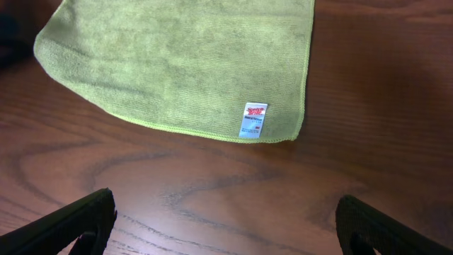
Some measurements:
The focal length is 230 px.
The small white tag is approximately 1.9 centimeters in width.
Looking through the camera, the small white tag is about 22.9 centimeters away.
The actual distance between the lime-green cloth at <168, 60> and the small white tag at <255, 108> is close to 11.1 centimeters.
